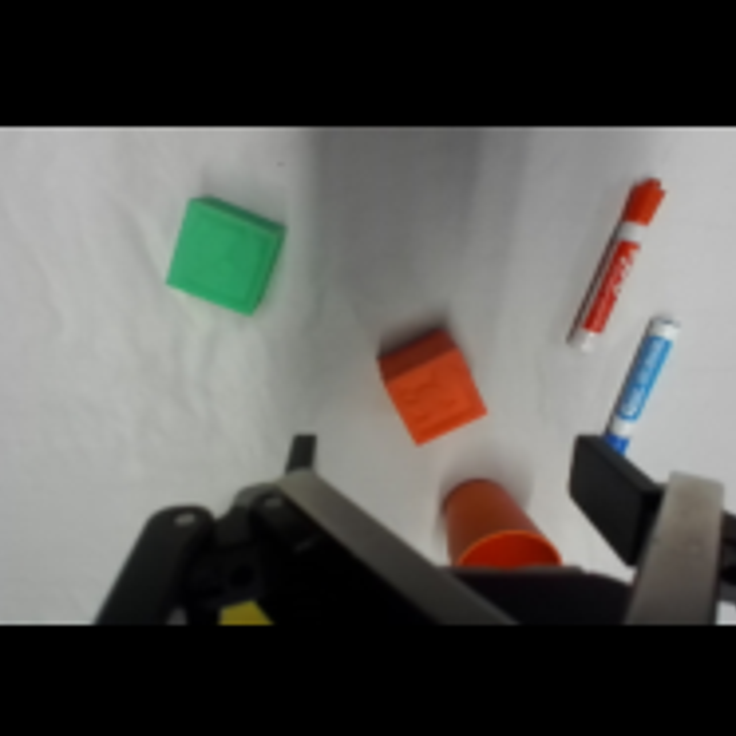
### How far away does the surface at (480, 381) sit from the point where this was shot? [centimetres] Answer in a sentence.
Seen from the camera, the surface at (480, 381) lies at a depth of 39.2 cm.

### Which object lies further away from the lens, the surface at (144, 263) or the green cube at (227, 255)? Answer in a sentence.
Looking at the surface at (144, 263) and the green cube at (227, 255), the one further back is the surface at (144, 263).

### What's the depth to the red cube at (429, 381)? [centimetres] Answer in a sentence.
Along the camera's viewing axis, the red cube at (429, 381) is 33.5 cm out.

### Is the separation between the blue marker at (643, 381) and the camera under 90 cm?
yes

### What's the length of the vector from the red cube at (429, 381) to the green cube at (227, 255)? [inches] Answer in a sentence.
distance from the red cube at (429, 381) to the green cube at (227, 255) is roughly 6.2 in

